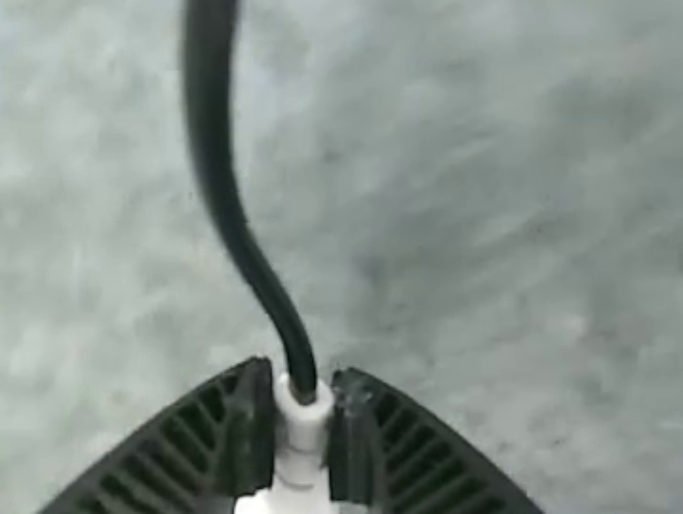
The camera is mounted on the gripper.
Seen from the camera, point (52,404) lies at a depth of 0.16m.
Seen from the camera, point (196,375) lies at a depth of 0.16m.
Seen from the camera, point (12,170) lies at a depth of 0.15m.
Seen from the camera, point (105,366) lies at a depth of 0.16m.
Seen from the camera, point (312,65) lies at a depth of 0.15m.
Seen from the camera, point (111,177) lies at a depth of 0.15m.
